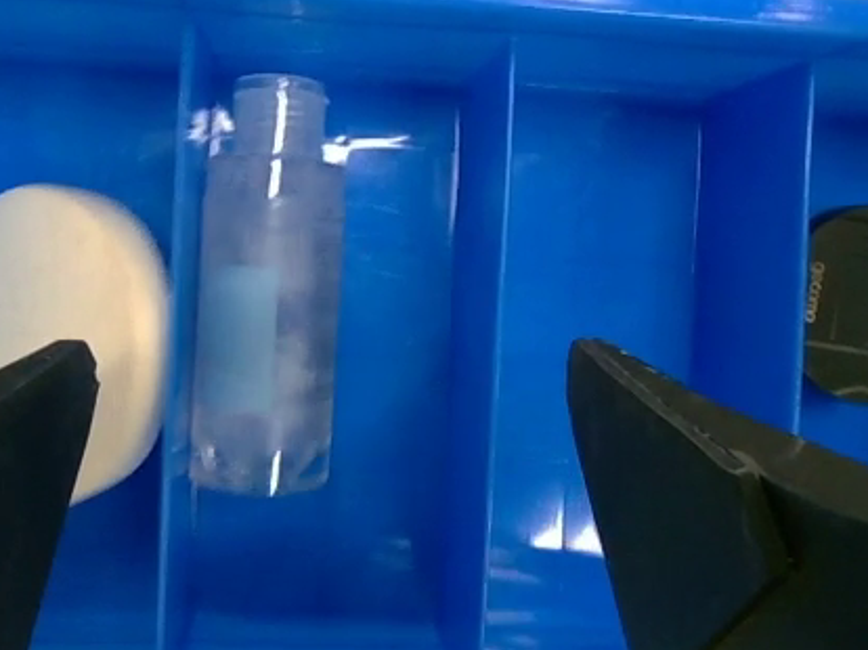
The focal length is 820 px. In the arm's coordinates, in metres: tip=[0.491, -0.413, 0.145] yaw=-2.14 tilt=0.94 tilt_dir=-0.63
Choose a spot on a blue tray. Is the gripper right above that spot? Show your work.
Blue tray: at (594, 156)
Spot straight below the gripper: (312, 339)
Offset right in the picture ≈ 0.093 m
Offset up in the picture ≈ 0.057 m
Picture right, in the arm's axes = (cos(yaw), sin(yaw)) = (cos(-2.14), sin(-2.14)) = (-0.539, -0.842)
Picture up, in the arm's axes = (-sin(yaw), cos(yaw)) = (0.842, -0.539)
Move = offset right · picture right + offset up · picture up = 0.093 · (-0.539, -0.842) + 0.057 · (0.842, -0.539) = (-0.002, -0.109) m
New position = tip + move = (0.491, -0.413) + (-0.002, -0.109) = (0.489, -0.522) m
Distance to move = √((-0.002)² + (-0.109)²) = 0.109 m
Lined up (within 0.02 m)? 0.109 ≥ 0.02, so no
